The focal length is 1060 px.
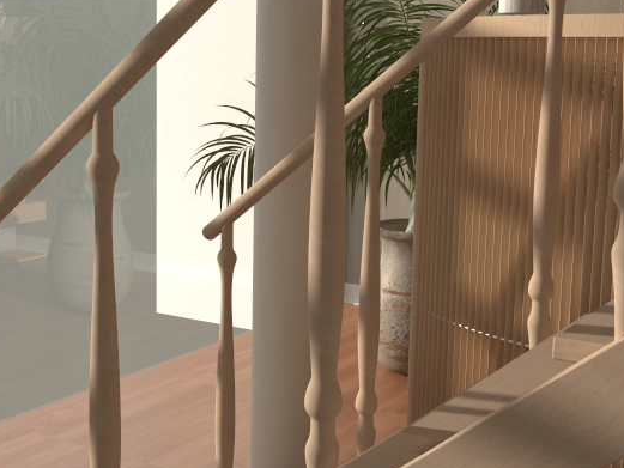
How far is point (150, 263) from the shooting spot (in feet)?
16.9

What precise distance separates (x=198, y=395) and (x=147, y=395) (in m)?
0.23

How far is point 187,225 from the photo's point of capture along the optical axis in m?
5.39

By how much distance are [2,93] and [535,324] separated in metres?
2.71

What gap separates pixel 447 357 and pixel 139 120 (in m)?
2.62

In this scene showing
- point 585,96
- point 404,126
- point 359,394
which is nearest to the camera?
point 585,96

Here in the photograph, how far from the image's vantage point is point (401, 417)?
182 inches

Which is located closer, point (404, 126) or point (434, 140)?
point (434, 140)

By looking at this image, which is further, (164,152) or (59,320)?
(164,152)

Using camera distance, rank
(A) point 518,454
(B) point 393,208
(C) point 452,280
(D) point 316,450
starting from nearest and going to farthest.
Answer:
(A) point 518,454, (D) point 316,450, (C) point 452,280, (B) point 393,208

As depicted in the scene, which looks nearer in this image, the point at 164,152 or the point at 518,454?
the point at 518,454

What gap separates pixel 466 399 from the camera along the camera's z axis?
5.44 feet

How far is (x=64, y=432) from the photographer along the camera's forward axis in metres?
4.33

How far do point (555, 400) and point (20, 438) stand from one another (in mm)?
3339

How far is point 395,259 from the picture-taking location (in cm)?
510

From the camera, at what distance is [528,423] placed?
1.34 meters

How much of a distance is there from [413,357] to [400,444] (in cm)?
102

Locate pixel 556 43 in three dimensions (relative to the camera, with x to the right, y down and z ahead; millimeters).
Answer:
(509, -397, 2217)

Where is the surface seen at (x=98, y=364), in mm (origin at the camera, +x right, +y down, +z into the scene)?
(-346, 212, 1724)

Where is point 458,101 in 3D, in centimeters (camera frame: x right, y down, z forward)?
(37, -34, 269)

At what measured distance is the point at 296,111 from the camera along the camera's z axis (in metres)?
2.88

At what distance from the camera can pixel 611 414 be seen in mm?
1281

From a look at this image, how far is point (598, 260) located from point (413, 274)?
2.07 ft
